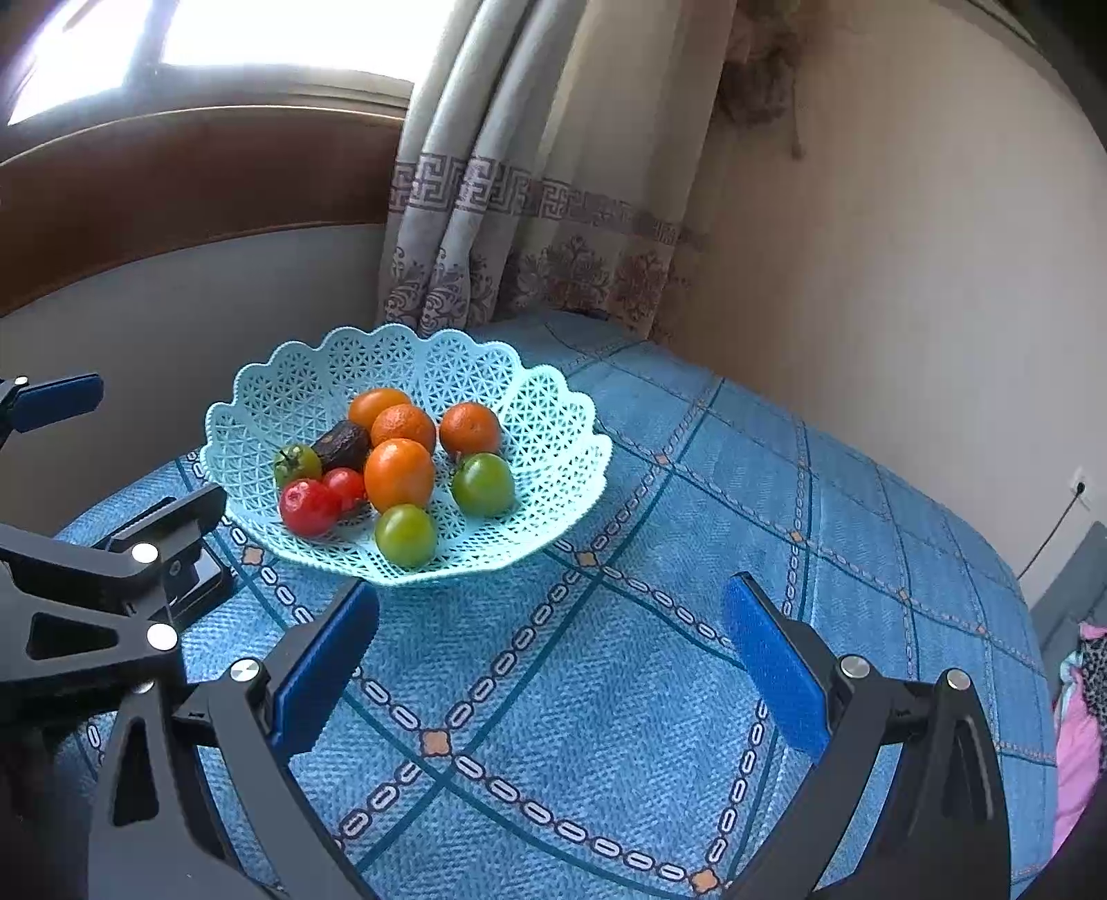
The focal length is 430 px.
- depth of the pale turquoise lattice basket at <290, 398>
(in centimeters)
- Approx. 23.1 cm.
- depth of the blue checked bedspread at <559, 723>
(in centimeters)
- Approx. 15.3 cm.
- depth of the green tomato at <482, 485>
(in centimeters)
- Approx. 22.0 cm.
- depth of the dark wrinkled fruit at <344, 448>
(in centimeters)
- Approx. 21.5 cm.
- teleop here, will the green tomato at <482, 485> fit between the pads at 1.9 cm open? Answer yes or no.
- No.
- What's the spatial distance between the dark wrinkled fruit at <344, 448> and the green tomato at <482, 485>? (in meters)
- Approx. 0.080 m.
